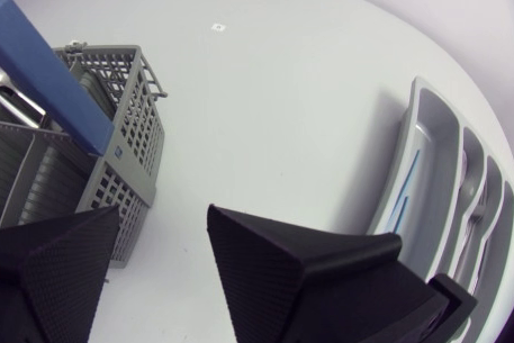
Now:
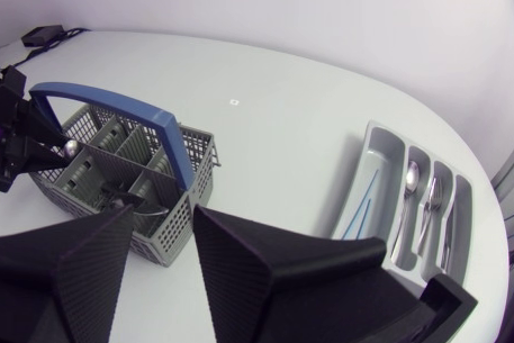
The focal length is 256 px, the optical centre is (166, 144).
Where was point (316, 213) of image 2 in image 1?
[331, 214]
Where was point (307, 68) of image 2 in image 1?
out of view
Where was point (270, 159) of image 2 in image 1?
[267, 115]
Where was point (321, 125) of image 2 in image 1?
[344, 71]
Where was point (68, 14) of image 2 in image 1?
out of view
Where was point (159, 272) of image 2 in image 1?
hidden
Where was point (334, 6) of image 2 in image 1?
out of view
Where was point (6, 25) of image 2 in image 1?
out of view
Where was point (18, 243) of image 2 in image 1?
on the gripper
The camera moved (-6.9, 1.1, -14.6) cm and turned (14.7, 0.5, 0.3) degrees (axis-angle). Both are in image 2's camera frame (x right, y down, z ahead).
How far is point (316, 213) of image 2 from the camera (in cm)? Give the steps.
In image 1: (331, 214)
Lens distortion: too large to triangulate
Depth ≈ 32.1 cm
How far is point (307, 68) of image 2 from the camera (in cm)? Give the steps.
In image 1: out of view, so can't triangulate
Depth ≈ 55.8 cm
